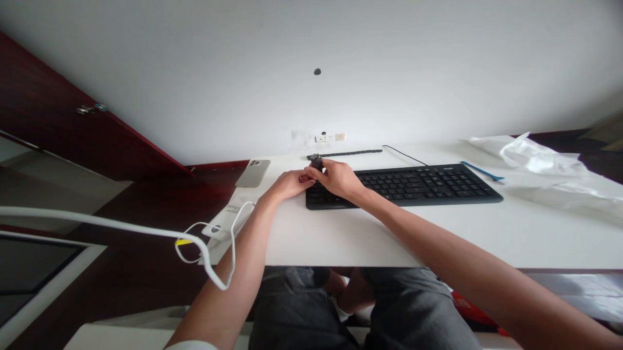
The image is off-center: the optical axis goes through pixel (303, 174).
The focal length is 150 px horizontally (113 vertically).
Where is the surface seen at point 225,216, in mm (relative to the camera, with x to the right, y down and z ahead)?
(-192, 137, 370)

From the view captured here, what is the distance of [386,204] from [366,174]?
16.5cm

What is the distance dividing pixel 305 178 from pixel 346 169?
13.9 cm

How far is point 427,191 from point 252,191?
45.5cm

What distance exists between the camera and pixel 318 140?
1.36m

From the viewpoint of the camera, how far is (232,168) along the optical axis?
182.4 centimetres

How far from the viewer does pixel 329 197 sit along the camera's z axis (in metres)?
0.38

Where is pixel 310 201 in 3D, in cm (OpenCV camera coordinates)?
(1.7, 9.2, 38.3)

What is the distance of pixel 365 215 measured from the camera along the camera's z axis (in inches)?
13.48

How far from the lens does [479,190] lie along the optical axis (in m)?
0.34

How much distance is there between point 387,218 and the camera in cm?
26.6

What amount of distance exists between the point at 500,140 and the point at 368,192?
1.677 ft

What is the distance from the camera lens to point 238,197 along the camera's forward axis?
415mm

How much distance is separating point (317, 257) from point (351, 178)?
21.4 cm

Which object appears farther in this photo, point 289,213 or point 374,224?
point 289,213

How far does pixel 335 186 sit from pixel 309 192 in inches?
4.39

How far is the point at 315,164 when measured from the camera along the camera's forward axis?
0.33 m

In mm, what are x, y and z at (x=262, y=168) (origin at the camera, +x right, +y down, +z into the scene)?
(-145, -26, 532)

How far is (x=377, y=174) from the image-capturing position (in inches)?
16.48
